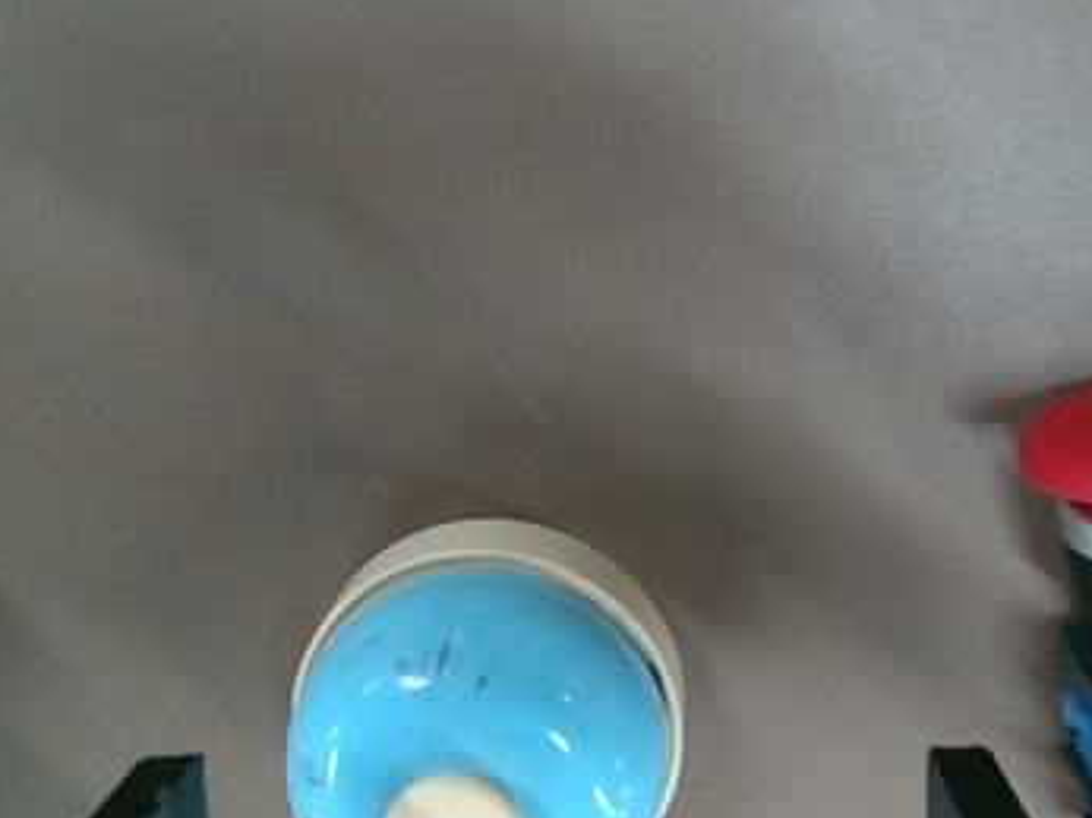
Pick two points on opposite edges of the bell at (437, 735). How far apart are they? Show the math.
Physical size ≈ 5.8 cm
Edge pixels: (291, 735), (680, 735)
Apparent size = 680 − 291 = 389 px
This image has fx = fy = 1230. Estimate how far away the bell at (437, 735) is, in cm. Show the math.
Depth = focal length × physical size ÷ apparent size = 1230 × 5.8 ÷ 389 = 18.3 cm
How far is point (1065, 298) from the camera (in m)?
0.191
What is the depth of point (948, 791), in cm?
13.6
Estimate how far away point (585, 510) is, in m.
0.200
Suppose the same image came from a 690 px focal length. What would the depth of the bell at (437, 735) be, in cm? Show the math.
Depth = focal length × physical size ÷ apparent size = 690 × 5.8 ÷ 389 = 10.3 cm
